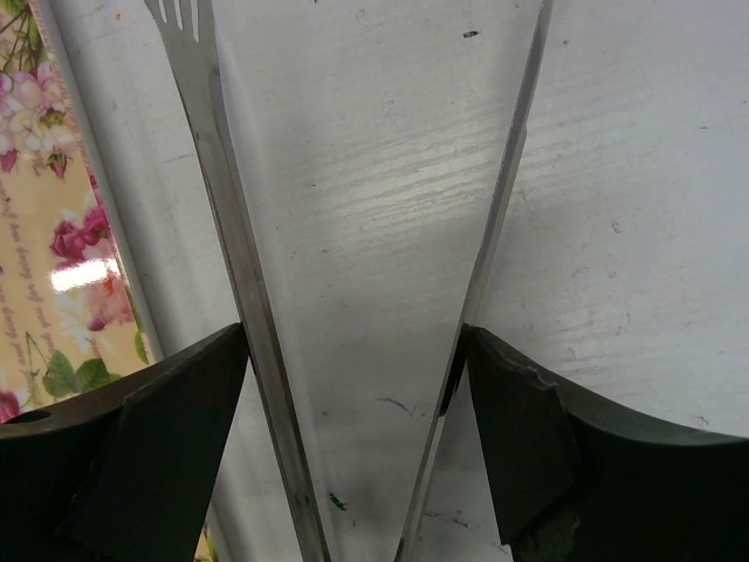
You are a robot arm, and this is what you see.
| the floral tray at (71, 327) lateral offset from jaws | 112 millimetres to the left |
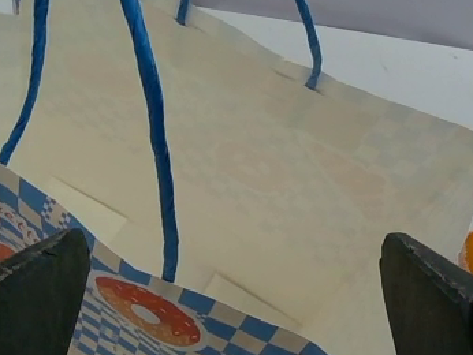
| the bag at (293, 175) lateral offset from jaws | 31 millimetres to the right |
